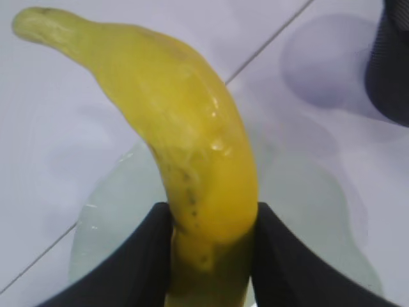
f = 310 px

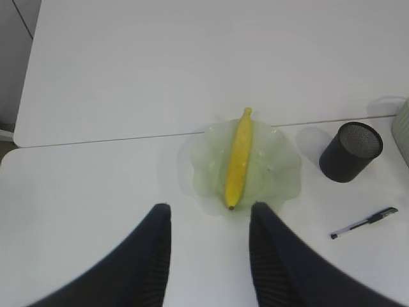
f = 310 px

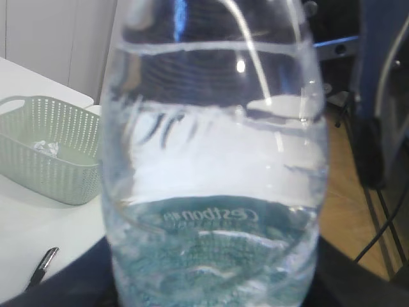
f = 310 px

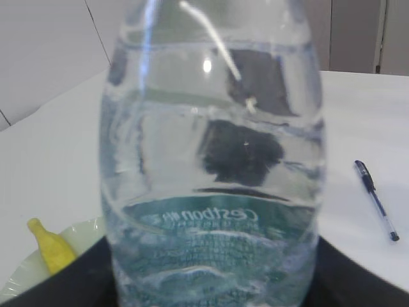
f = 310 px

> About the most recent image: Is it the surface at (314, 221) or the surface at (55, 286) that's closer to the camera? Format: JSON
{"answer": "surface at (55, 286)"}
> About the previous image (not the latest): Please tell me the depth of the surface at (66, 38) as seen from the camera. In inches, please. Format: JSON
{"answer_in": 57.9}
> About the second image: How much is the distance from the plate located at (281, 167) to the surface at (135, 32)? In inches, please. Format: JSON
{"answer_in": 21.5}
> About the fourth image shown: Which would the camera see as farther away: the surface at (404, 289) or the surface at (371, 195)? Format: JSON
{"answer": "surface at (371, 195)"}
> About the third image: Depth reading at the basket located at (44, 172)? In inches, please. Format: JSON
{"answer_in": 18.3}
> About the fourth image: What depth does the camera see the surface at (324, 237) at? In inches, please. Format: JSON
{"answer_in": 16.4}
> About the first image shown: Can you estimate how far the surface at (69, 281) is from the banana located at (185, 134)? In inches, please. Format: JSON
{"answer_in": 10.4}
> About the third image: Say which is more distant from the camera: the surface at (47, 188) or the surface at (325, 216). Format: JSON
{"answer": "surface at (325, 216)"}
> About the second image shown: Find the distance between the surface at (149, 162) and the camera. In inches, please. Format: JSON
{"answer_in": 25.6}
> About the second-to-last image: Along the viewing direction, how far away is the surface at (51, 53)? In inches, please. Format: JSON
{"answer_in": 55.9}
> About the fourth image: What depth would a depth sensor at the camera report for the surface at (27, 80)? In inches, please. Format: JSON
{"answer_in": 36.9}
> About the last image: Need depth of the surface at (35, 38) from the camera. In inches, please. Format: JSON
{"answer_in": 36.5}
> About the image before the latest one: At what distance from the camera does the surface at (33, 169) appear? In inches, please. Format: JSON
{"answer_in": 18.5}
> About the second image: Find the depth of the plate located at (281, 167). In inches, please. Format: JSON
{"answer_in": 25.1}
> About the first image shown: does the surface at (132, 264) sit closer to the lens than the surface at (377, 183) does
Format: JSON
{"answer": true}
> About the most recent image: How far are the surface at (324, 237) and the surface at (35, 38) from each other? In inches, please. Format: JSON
{"answer_in": 36.8}
